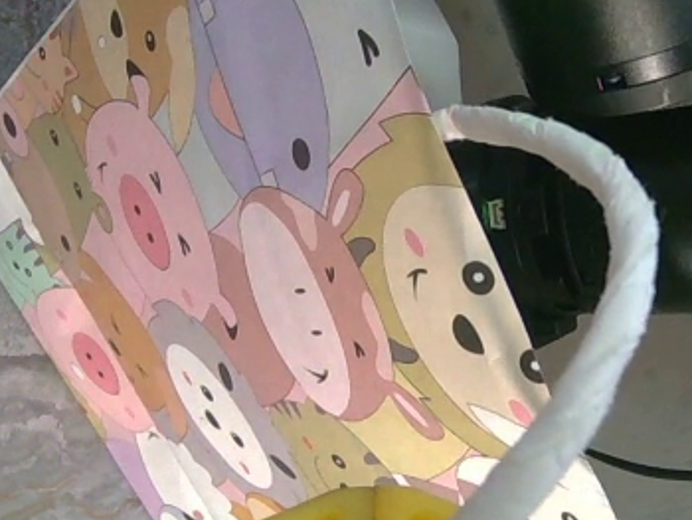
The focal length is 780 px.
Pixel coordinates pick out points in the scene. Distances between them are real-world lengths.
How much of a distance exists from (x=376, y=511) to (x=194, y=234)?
11.5 cm

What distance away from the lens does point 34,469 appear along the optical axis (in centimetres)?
32.5

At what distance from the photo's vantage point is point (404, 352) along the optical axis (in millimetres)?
141

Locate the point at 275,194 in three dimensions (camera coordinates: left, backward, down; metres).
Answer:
(0.014, -0.151, -0.013)

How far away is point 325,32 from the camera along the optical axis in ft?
0.407

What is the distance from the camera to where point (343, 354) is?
0.156 meters

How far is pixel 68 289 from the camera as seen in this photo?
27.7 cm

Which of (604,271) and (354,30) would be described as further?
(604,271)

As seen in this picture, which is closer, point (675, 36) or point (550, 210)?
point (675, 36)

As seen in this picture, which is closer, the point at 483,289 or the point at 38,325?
the point at 483,289

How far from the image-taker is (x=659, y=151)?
159mm

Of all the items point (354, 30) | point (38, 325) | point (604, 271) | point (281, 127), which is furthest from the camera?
point (38, 325)

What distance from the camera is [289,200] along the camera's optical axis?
5.84 inches

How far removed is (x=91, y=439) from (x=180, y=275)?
0.566 feet

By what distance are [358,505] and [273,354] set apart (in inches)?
3.86

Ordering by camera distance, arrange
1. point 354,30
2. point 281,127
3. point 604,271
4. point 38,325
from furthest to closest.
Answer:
point 38,325 → point 604,271 → point 281,127 → point 354,30

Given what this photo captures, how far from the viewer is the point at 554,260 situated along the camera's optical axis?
18.4 cm

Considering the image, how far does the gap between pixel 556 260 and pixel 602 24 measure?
63 mm

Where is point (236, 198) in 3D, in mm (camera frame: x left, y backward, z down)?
(23, -163, -13)

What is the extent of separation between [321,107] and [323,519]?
7.2cm

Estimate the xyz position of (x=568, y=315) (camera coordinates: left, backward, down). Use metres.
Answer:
(-0.056, -0.195, 0.014)

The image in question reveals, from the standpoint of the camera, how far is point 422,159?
0.119 m

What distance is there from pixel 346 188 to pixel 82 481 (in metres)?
0.255
